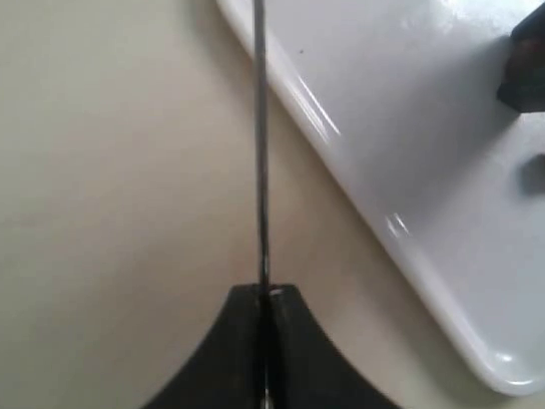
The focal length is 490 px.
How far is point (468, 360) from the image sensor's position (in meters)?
0.24

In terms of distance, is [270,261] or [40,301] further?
[270,261]

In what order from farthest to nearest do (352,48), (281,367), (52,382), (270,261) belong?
(352,48) > (270,261) > (52,382) > (281,367)

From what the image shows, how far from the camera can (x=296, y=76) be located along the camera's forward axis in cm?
24.0

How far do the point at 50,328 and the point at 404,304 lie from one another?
158mm

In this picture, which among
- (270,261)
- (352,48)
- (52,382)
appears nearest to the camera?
(52,382)

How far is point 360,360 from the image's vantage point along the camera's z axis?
0.759 ft

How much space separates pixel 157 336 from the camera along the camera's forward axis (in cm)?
20.8

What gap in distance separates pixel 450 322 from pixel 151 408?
201mm

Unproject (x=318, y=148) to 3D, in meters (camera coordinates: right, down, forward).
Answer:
(0.022, -0.027, 0.235)

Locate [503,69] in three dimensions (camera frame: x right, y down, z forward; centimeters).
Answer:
(12.7, -7.4, 27.5)

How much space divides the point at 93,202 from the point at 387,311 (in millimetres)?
143

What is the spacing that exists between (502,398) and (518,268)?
0.211 ft

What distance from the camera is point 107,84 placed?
21.7 centimetres

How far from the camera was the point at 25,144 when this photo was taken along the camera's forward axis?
0.671 feet

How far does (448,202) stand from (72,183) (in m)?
0.18

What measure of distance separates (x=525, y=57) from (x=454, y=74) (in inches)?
1.40

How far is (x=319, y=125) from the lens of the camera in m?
0.24

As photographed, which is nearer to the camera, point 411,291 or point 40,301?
point 40,301

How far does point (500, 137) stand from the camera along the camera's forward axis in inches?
10.56

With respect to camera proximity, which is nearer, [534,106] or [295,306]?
[295,306]

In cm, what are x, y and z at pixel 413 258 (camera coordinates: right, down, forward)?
(6.8, 2.6, 24.2)

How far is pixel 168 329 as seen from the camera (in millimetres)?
210
